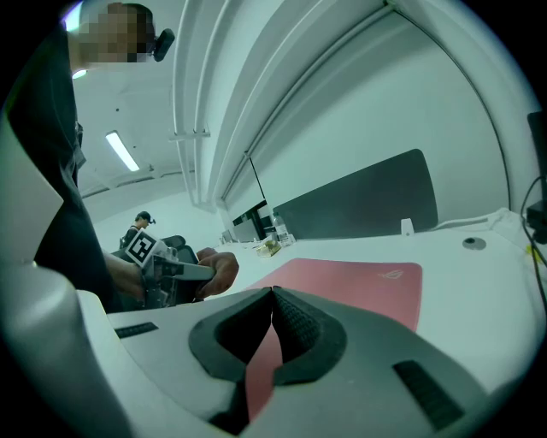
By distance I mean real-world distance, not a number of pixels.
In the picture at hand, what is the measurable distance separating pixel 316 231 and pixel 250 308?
602 mm

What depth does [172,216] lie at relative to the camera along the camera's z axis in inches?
114.99

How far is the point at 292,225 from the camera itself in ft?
2.508

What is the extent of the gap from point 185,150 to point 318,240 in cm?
173.5

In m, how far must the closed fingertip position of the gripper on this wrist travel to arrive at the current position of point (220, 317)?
0.053

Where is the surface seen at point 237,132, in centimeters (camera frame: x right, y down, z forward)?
(-36.0, -90.2, 111.5)

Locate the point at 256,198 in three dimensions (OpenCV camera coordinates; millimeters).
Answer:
(-210, -311, 1619)

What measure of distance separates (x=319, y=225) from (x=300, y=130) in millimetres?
699

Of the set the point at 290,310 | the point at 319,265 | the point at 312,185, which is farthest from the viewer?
the point at 312,185

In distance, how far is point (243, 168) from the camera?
1663 mm

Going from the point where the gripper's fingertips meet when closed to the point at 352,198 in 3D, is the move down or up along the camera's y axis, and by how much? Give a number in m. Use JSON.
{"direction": "up", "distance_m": 0.141}

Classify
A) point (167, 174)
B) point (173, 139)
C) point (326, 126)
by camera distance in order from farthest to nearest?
1. point (167, 174)
2. point (173, 139)
3. point (326, 126)

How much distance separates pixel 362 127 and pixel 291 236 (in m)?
0.729

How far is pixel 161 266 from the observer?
0.196 metres

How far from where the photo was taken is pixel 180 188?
3113mm

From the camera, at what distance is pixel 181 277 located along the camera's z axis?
0.668 ft

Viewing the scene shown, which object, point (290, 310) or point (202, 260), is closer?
point (290, 310)

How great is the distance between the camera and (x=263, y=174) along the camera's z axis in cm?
133.5

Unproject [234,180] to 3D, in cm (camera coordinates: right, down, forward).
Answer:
(-63.3, -69.4, 201.3)

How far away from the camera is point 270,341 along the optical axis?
0.605ft

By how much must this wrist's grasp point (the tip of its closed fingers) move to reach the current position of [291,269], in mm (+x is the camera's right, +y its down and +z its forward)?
(71, 119, 347)

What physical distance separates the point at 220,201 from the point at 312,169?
2.564 metres

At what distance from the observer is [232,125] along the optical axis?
1.135 metres

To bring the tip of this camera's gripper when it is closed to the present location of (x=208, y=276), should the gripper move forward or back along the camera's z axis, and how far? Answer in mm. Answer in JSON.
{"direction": "forward", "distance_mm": 122}

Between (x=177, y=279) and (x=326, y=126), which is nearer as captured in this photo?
(x=177, y=279)

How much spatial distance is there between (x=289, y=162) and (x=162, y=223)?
3582 millimetres
